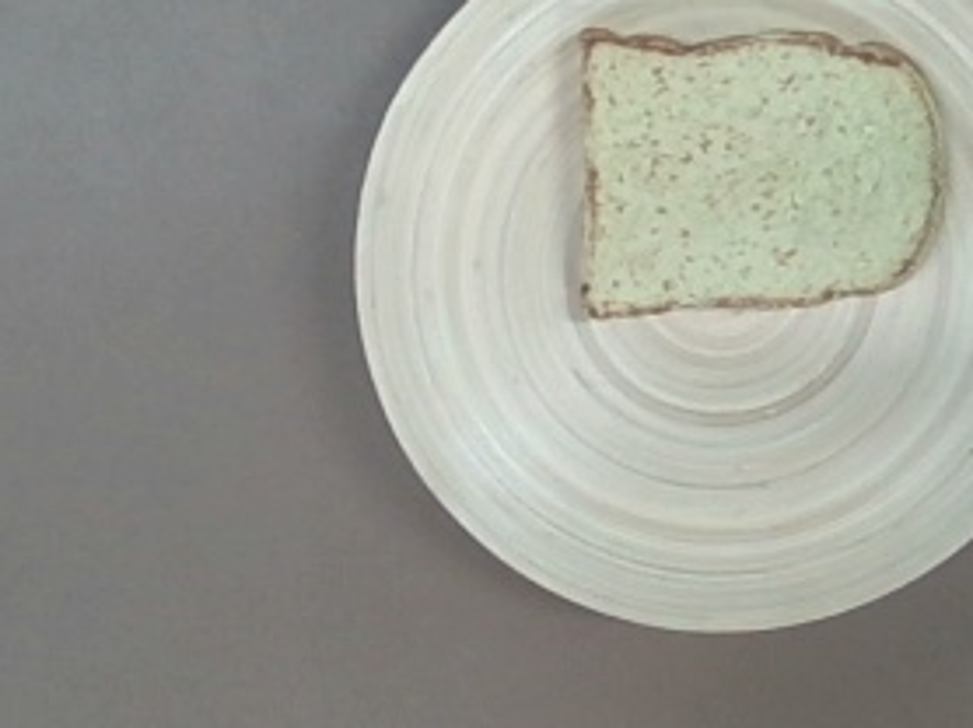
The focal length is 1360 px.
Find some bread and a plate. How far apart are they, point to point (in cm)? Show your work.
Bread: at (768, 169), depth ≈ 54.9 cm
Plate: at (712, 474), depth ≈ 59.0 cm
Offset in the image plane ≈ 12.8 cm
Depth offset = 59.0 - 54.9 = 4.1 cm
Distance = sqrt(offset in the image plane^2 + depth offset^2) = sqrt(12.8^2 + 4.1^2) = 13.4 cm
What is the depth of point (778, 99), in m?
0.540
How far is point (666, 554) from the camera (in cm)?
58.8
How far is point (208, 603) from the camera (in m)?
0.627
